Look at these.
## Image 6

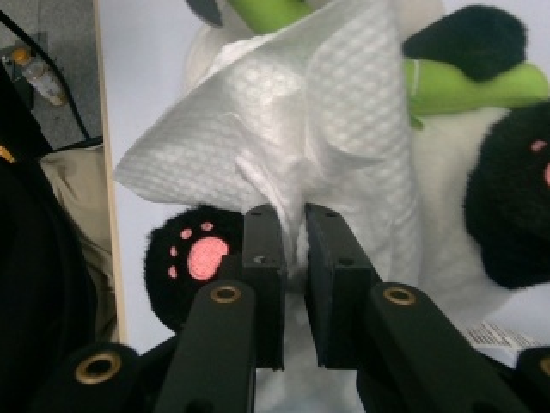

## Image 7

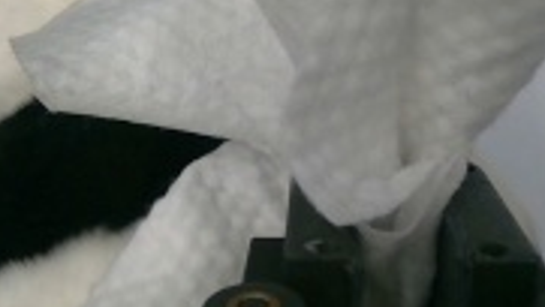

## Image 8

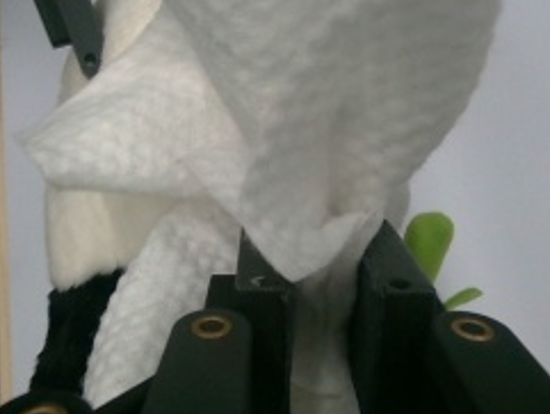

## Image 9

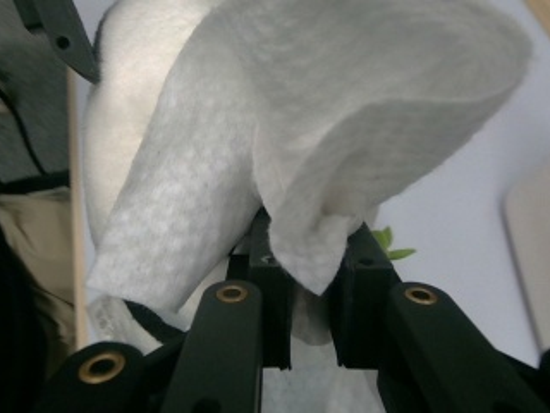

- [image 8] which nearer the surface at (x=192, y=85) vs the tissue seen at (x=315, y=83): The tissue seen at (x=315, y=83).
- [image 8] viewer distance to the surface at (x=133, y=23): 17.4 cm.
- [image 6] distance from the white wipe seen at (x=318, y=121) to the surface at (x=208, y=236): 4.0 cm.
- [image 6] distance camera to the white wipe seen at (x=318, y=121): 9.6 cm.
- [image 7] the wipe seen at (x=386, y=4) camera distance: 7.2 cm.
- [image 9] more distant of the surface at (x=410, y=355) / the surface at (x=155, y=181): The surface at (x=155, y=181).
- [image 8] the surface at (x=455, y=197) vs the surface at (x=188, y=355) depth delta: 20.6 cm.
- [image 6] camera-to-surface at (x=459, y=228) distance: 12.4 cm.
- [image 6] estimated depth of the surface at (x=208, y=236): 9.4 cm.
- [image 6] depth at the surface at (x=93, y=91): 116.2 cm.
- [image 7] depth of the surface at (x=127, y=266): 9.4 cm.
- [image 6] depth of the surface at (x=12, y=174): 34.7 cm.
